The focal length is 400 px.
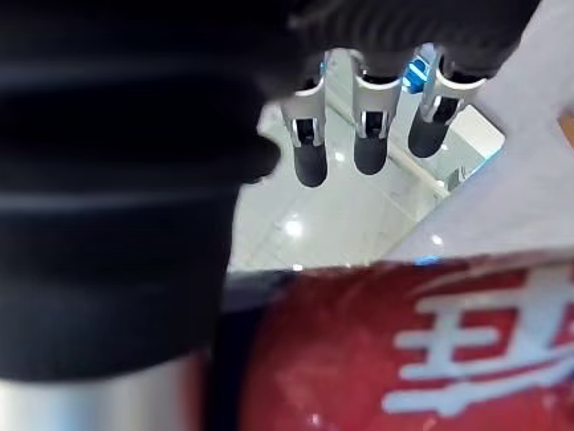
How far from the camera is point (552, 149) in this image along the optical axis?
0.478 meters

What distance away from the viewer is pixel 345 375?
7.5cm

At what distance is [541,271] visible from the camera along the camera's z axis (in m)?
0.061

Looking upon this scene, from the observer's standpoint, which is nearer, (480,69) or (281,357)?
(281,357)

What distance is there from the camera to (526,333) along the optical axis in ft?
0.197

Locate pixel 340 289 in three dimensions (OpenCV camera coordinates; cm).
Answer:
(1.2, 1.6, 8.7)

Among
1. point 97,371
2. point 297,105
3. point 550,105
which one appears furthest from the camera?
point 550,105

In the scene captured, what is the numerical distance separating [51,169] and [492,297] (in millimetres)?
66

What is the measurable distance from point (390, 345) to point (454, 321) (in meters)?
0.013

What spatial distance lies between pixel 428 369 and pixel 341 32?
0.205 feet

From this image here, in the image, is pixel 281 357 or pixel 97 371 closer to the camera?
pixel 97 371

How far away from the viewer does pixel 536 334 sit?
0.195 ft

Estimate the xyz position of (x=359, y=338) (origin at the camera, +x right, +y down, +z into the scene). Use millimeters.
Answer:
(14, 24, 76)

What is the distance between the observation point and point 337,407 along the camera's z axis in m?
0.074

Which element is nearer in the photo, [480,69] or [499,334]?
[499,334]

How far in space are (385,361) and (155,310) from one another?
0.043m

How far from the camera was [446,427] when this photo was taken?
0.067 meters

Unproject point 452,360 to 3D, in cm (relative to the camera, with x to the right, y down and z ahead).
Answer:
(2.9, 2.5, 6.6)

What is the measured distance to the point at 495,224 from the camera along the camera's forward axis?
0.545 m

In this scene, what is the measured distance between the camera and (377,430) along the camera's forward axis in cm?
7.0

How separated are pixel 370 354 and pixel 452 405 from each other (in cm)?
1.7

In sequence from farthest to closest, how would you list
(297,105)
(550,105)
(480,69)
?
(550,105)
(297,105)
(480,69)

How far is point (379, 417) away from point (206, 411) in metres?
0.033
